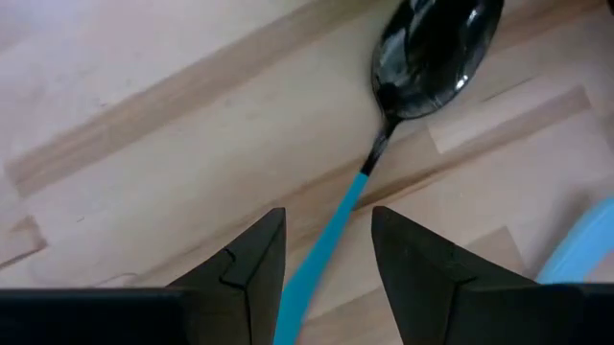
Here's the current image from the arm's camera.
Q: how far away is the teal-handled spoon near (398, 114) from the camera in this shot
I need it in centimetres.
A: 14.5 cm
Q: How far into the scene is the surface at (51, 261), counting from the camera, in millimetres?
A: 159 mm
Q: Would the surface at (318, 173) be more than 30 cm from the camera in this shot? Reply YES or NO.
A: NO
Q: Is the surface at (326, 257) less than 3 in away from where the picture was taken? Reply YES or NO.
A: NO
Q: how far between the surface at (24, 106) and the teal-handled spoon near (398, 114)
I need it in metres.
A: 0.182 m
